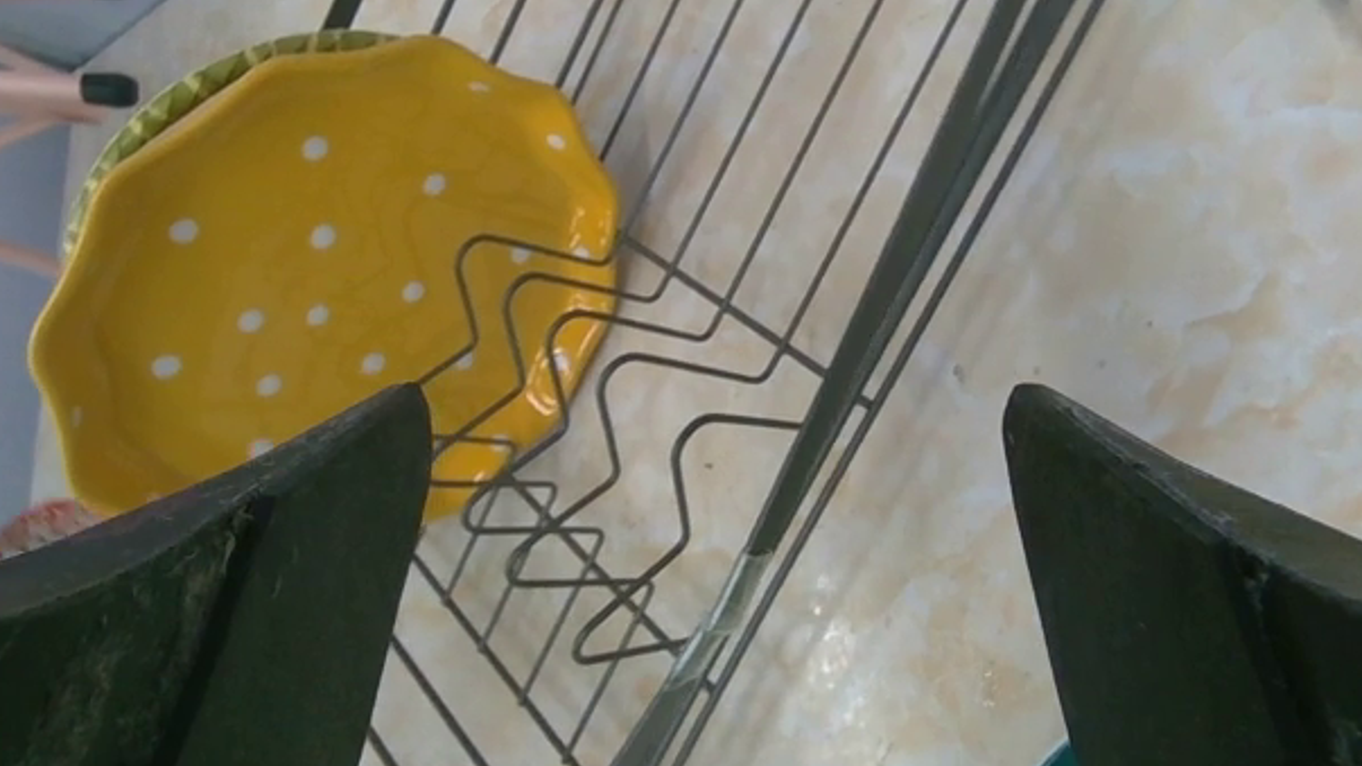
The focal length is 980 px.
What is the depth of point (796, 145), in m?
0.371
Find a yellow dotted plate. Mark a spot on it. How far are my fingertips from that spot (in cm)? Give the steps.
Where the fingertips would meet: at (717, 404), depth ≈ 14.9 cm
Yellow dotted plate: at (287, 274), depth ≈ 31.1 cm
Ahead = object depth - fingertip depth = 31.1 - 14.9 = 16.2 cm
Right of the fingertips ≈ -14.2 cm
Down from the fingertips ≈ -1.9 cm
Distance = √(ahead² + right² + down²) = √(16.2² + (-14.2)² + (-1.9)²) = 21.6 cm
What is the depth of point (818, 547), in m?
0.334
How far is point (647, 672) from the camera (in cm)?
36.5
